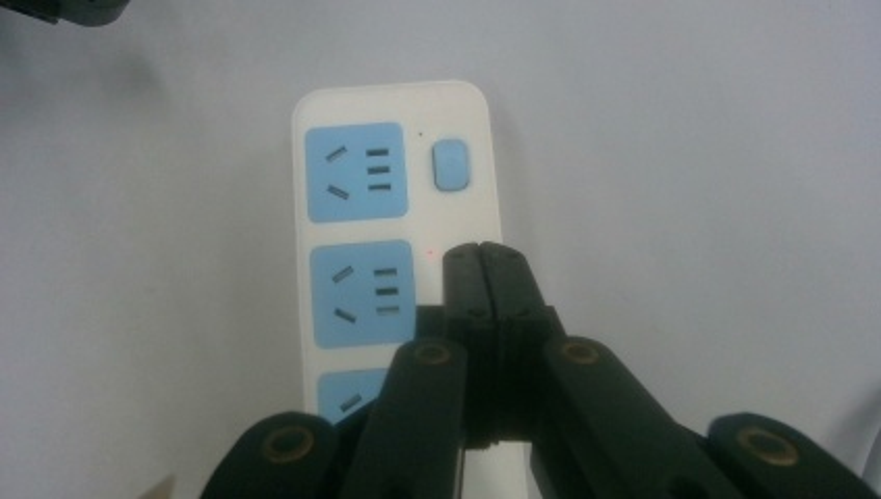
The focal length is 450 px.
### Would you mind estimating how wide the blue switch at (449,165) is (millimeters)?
12 mm

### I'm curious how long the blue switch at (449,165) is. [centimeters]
1.8 cm

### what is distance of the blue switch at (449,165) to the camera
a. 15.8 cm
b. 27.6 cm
a

